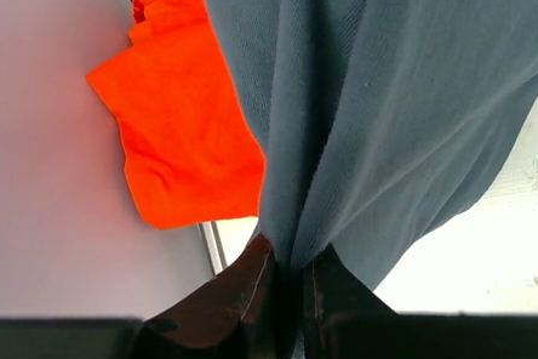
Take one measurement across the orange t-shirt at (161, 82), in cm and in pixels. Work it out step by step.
True size ≈ 21.5 cm
Opposite edges: (133, 6), (213, 219)
Size in pixels = √((213 − 133)² + (219 − 6)²) = 228 px
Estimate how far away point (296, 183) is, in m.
0.122
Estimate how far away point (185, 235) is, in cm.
51.6
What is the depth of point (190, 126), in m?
0.409
